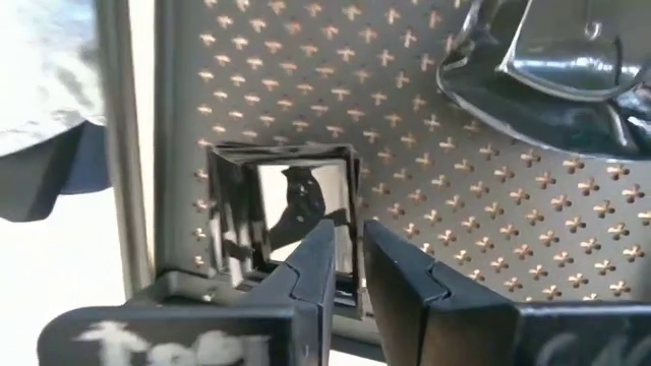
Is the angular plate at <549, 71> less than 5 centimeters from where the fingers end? Nope
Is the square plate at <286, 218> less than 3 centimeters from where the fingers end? Nope
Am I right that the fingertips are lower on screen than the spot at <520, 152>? Yep
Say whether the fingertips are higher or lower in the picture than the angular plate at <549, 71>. Lower
